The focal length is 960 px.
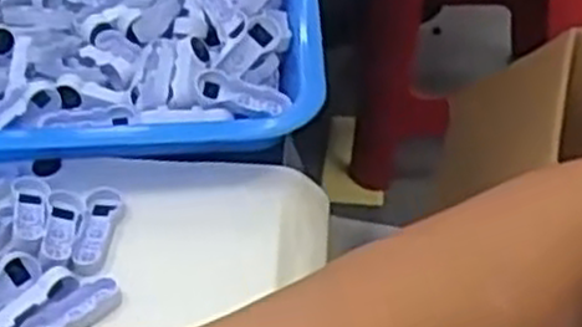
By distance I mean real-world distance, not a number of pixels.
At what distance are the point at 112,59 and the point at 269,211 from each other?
0.143 m

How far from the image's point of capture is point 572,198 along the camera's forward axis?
36.6cm

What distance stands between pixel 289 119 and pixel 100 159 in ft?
0.346

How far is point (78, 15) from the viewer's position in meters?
0.572

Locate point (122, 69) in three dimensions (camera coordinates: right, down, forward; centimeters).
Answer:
(-9.3, -5.3, 52.6)

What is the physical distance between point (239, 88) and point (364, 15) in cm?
92.3

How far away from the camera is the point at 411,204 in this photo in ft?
5.023

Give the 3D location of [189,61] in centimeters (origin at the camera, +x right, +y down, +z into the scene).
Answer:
(-5.4, -5.4, 50.5)

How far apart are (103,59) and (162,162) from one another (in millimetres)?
80

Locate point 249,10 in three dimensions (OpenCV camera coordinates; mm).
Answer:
(-24, -87, 547)

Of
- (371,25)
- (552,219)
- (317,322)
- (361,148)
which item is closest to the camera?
(317,322)

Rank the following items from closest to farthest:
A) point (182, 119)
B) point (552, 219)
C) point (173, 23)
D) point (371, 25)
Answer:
point (552, 219) < point (182, 119) < point (173, 23) < point (371, 25)

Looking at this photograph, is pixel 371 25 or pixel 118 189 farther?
pixel 371 25

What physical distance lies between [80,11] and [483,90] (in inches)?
27.24

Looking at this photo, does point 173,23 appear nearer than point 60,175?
No

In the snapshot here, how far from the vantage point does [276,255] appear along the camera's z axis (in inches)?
17.50

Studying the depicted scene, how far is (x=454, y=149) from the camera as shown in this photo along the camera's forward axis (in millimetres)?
1198

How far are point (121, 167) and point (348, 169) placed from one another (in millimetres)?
1067

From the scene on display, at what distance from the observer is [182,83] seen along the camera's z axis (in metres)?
0.493

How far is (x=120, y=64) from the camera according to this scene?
530mm

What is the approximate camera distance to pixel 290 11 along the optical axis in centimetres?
56.8

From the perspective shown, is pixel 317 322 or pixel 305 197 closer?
pixel 317 322

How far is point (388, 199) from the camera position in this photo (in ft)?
5.017
